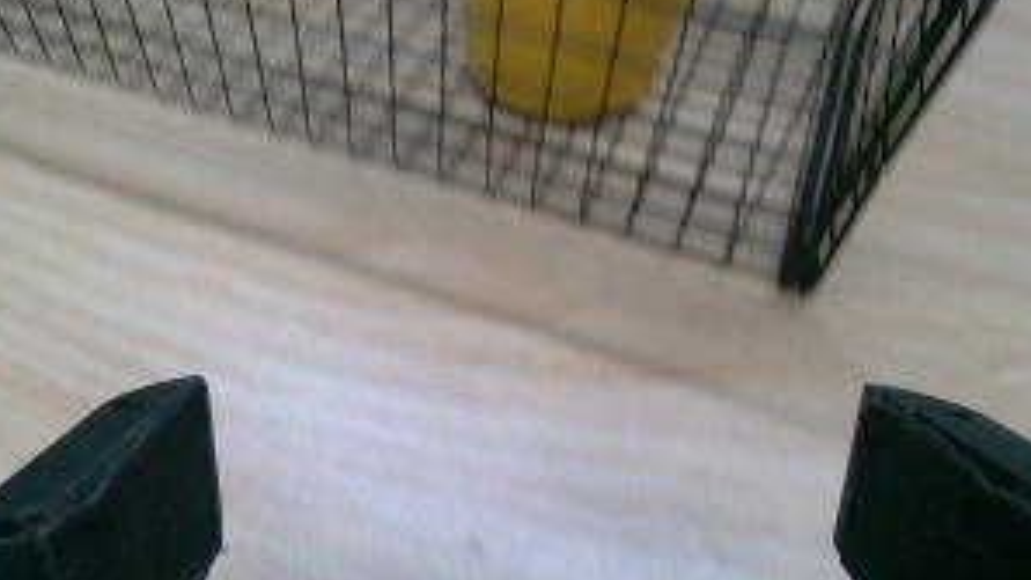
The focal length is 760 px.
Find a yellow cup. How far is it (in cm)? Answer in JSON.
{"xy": [525, 26], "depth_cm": 19.8}
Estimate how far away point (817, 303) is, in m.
0.186
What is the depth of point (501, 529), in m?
0.149
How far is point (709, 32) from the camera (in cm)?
25.5
